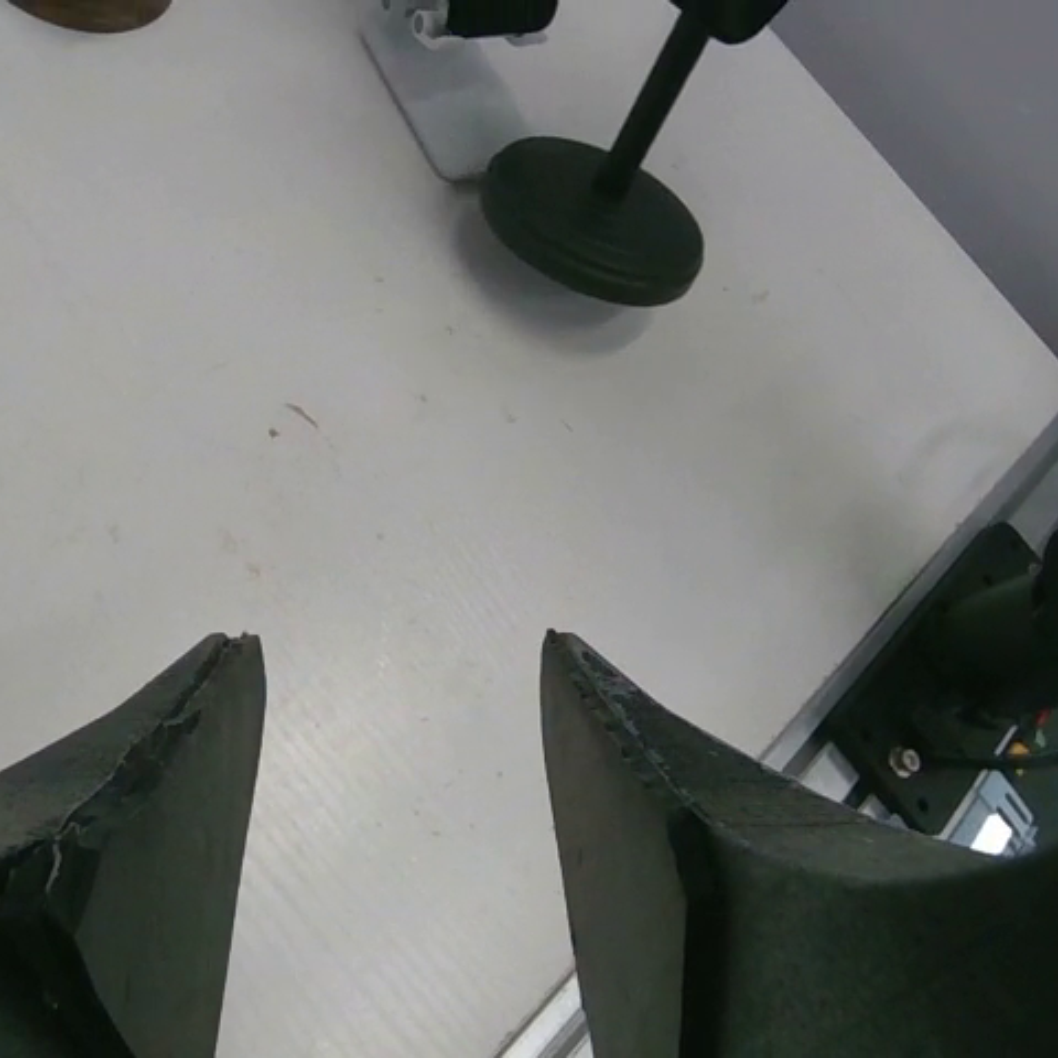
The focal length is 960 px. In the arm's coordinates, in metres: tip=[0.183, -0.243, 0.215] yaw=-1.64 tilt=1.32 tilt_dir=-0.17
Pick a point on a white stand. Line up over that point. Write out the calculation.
White stand: pixel (452, 93)
Spot straight below the gripper: (183, 821)
Error right in the picture ~ 0.100 m
Error up in the picture ~ 0.369 m
Picture right, in the arm's axes = (cos(yaw), sin(yaw)) = (cos(-1.64), sin(-1.64)) = (-0.069, -0.998)
Picture up, in the arm's axes = (-sin(yaw), cos(yaw)) = (0.998, -0.069)
Move = error right * picture right + error up * picture up = 0.100 * (-0.069, -0.998) + 0.369 * (0.998, -0.069) = (0.361, -0.125) m
Goal = tip + move = (0.183, -0.243) + (0.361, -0.125) = (0.544, -0.368) m
Length of the move = sqrt(0.361**2 + (-0.125)**2) = 0.382 m
Lined up before moving (within 0.02 m)? 0.382 >= 0.02, so no
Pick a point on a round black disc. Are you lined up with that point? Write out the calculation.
Round black disc: pixel (613, 247)
Spot straight below the gripper: (183, 821)
Error right in the picture ~ 0.162 m
Error up in the picture ~ 0.257 m
Picture right, in the arm's axes = (cos(yaw), sin(yaw)) = (cos(-1.64), sin(-1.64)) = (-0.069, -0.998)
Picture up, in the arm's axes = (-sin(yaw), cos(yaw)) = (0.998, -0.069)
Move = error right * picture right + error up * picture up = 0.162 * (-0.069, -0.998) + 0.257 * (0.998, -0.069) = (0.245, -0.179) m
Goal = tip + move = (0.183, -0.243) + (0.245, -0.179) = (0.428, -0.422) m
Length of the move = sqrt(0.245**2 + (-0.179)**2) = 0.303 m
Lined up (within 0.02 m)? 0.303 >= 0.02, so no
